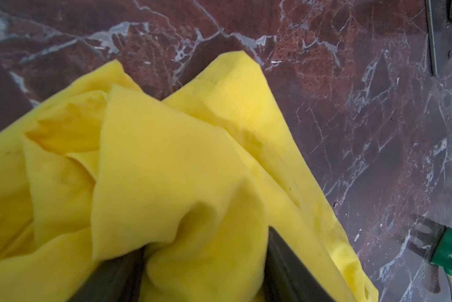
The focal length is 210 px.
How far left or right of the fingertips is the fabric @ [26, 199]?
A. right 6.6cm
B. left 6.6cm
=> B.
